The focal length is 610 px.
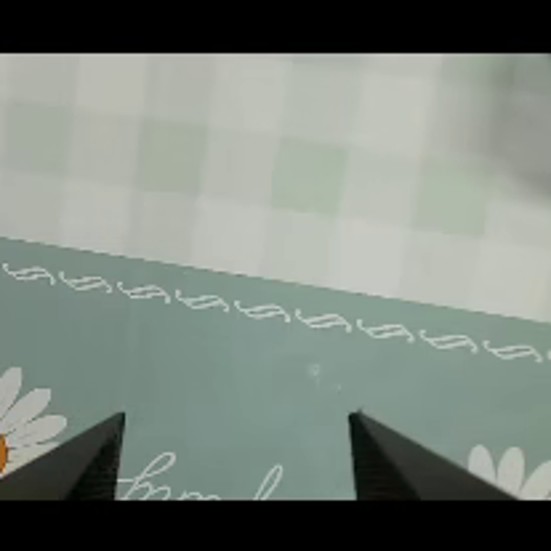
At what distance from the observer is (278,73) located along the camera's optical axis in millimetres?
350

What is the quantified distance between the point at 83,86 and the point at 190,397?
0.632 feet

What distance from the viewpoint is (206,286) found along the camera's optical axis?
358 millimetres

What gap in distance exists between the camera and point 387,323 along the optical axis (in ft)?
1.167

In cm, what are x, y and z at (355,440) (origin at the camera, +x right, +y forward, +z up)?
(2.5, 18.9, -5.1)

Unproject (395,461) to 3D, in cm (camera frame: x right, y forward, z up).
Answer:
(3.1, 15.6, -4.8)

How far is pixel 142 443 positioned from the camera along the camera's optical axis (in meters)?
0.361

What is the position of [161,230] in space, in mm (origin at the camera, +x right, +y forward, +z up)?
(-67, 357, 27)

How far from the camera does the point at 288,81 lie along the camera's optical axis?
350mm

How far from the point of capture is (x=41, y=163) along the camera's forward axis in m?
0.356

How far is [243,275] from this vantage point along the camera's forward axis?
14.05 inches

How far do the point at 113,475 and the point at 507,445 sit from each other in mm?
259

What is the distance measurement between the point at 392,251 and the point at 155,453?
0.185 meters

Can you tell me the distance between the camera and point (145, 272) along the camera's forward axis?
358 mm

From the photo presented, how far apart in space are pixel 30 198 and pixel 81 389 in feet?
0.391

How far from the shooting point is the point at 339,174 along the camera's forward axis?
13.86 inches

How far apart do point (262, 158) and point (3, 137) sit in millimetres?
153

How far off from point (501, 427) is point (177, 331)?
19.6cm
